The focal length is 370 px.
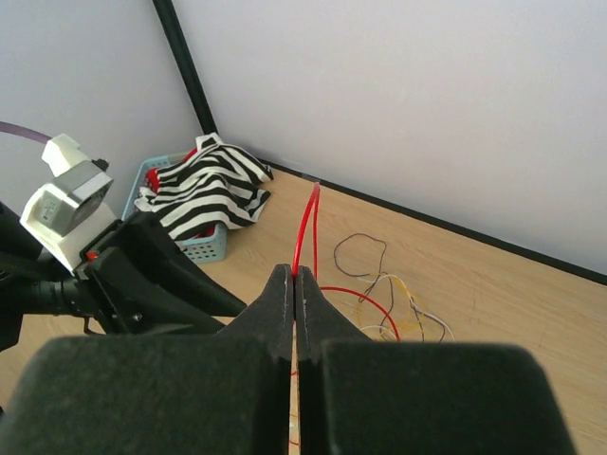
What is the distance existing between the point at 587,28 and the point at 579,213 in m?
0.286

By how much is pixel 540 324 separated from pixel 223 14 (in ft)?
2.665

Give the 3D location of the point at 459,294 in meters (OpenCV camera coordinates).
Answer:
(0.262, 0.110, 0.632)

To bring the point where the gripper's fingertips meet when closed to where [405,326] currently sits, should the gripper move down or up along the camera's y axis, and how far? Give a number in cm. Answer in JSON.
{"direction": "down", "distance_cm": 14.1}

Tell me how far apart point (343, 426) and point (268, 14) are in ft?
2.559

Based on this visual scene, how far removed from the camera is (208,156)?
812mm

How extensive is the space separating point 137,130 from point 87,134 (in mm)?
121

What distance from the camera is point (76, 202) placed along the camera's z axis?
0.247m

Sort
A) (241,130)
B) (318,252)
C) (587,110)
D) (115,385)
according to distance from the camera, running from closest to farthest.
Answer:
(115,385), (587,110), (318,252), (241,130)

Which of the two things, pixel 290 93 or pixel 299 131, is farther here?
pixel 299 131

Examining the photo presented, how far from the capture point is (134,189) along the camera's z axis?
847mm

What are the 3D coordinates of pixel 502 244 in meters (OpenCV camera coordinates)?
(0.374, 0.027, 0.704)

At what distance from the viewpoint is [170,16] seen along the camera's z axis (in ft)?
2.702

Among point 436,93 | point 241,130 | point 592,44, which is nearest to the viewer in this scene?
point 592,44

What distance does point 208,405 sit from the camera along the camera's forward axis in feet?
0.115

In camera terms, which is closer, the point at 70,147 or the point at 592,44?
the point at 70,147

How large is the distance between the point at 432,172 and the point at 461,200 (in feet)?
0.253

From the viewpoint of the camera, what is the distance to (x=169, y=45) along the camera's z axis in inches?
34.40

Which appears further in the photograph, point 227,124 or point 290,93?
point 227,124

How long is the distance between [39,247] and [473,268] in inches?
24.91

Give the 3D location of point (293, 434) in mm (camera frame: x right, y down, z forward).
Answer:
(-2, 39, 70)

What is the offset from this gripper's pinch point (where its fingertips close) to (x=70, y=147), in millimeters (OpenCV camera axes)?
(-164, -78, 118)

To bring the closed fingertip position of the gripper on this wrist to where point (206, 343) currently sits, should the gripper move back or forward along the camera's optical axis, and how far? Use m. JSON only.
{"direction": "back", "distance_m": 0.111}

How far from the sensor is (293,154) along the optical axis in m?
0.927

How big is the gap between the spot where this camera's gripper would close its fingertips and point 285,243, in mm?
623

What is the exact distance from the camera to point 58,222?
0.845 ft

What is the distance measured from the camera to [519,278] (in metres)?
0.634
